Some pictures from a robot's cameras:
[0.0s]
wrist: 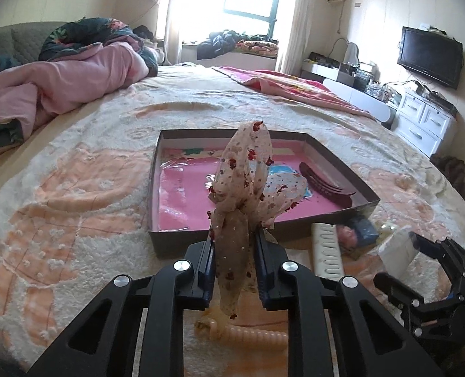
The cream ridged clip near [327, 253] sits 16.1 cm from the camera.
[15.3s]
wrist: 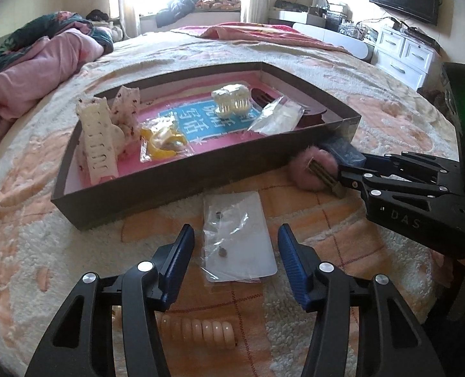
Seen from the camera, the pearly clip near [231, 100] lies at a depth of 20.6 cm.
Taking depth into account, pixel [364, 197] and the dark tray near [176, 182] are 13.2 cm apart.
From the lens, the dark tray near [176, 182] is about 13.3 cm away.
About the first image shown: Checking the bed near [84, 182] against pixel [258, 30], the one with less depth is the bed near [84, 182].
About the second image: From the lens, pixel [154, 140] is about 17.1 cm away.
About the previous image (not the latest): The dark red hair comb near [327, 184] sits 29.4 cm from the camera.
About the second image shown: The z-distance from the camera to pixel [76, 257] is 10.8 cm.
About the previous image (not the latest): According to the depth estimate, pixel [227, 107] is 56.7 cm from the camera.
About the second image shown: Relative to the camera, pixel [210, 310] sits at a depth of 9.7 cm.
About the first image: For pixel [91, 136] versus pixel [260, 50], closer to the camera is pixel [91, 136].
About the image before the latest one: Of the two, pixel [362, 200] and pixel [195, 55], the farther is pixel [195, 55].
